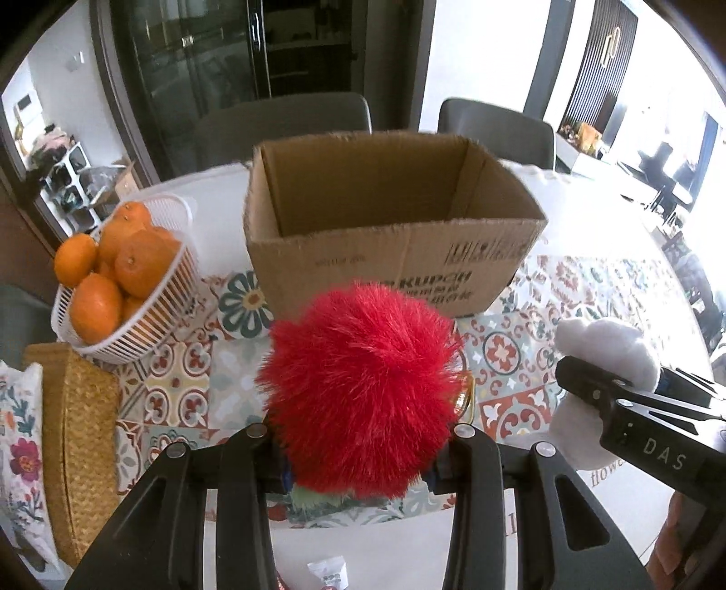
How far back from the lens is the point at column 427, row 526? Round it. Maybe 19 centimeters.
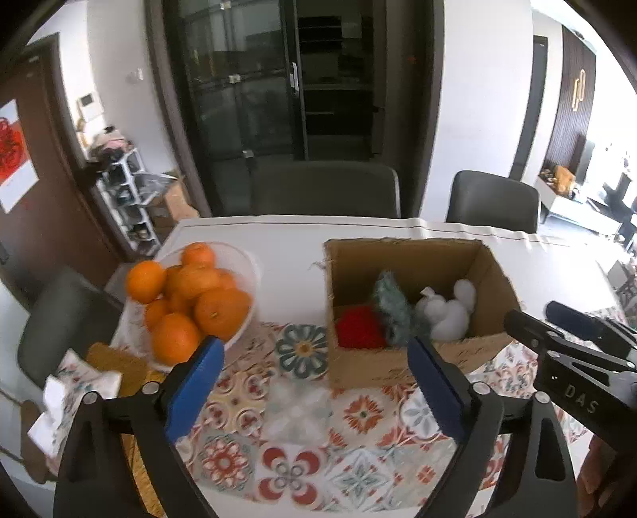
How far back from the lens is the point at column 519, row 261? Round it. Maybe 46 centimeters.
